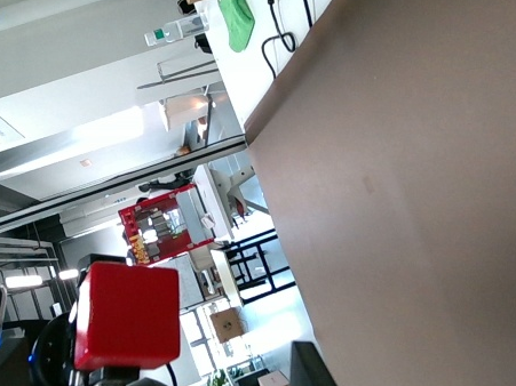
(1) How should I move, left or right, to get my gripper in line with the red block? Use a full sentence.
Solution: To bring the tool in line with the red block, nudge it left.
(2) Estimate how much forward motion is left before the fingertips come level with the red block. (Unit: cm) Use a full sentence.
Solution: In the pointing direction, the distance still to close between the jaws and the red block is 3.9 centimeters.
